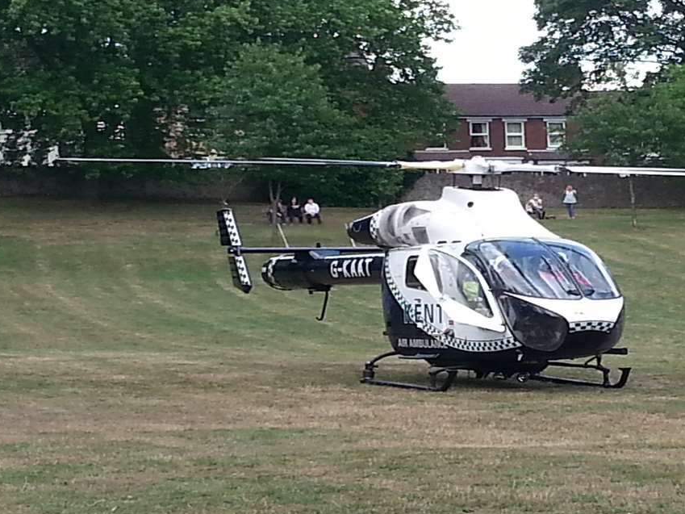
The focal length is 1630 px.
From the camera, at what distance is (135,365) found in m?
25.3

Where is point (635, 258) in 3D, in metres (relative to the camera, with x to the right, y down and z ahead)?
(8.53, 0.06, 47.19)

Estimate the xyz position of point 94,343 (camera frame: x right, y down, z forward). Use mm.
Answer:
(-4791, 1670, 32469)

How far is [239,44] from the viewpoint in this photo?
5904 cm

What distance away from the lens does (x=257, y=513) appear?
1043 cm

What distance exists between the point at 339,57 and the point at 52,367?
3833cm

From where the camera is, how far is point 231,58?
192 feet

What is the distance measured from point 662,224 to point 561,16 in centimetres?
2083

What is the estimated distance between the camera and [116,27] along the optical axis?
56.2 metres

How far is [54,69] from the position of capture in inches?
2361

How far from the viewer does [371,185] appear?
200 ft

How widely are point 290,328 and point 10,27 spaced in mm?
28521

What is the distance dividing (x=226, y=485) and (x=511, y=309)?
8628 millimetres

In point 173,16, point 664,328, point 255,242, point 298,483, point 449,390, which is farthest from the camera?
point 173,16

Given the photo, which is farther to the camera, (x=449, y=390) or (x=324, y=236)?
(x=324, y=236)

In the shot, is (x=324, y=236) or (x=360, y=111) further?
(x=360, y=111)

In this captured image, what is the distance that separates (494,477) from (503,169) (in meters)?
10.1

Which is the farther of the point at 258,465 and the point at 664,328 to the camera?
the point at 664,328

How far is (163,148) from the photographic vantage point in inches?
2459

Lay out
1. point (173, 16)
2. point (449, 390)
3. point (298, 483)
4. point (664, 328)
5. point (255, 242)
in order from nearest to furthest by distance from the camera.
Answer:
point (298, 483) < point (449, 390) < point (664, 328) < point (255, 242) < point (173, 16)

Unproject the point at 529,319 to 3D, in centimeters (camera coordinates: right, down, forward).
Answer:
(226, 75, 1966)

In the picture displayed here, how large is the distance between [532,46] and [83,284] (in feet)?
123

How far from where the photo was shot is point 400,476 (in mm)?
11891
